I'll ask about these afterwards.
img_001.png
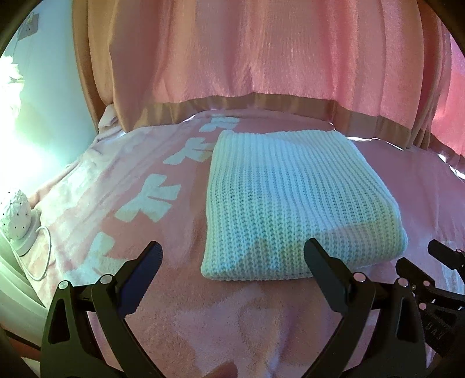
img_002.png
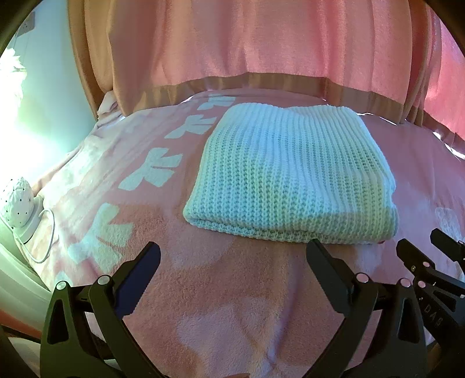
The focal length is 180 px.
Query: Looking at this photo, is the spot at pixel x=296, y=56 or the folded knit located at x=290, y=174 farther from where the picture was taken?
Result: spot at pixel x=296, y=56
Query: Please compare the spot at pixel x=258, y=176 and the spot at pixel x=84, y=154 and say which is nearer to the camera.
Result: spot at pixel x=258, y=176
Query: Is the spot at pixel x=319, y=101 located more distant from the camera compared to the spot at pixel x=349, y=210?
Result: Yes.
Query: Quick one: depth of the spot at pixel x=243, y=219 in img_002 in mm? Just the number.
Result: 163
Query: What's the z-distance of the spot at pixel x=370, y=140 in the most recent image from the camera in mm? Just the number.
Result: 173
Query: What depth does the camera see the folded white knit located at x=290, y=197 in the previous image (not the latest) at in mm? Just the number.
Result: 172
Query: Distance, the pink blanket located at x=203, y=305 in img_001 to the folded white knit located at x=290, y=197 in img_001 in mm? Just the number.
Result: 141
